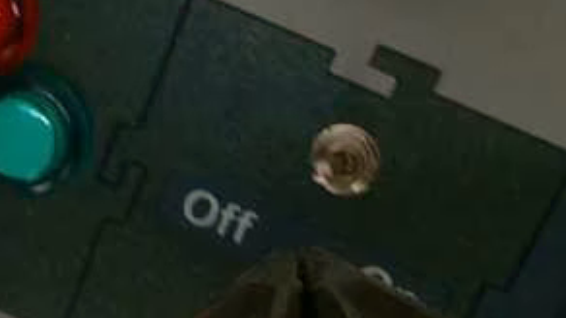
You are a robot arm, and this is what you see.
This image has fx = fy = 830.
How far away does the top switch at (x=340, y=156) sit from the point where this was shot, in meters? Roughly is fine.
about 0.21 meters
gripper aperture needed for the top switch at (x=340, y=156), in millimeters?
about 17 millimeters
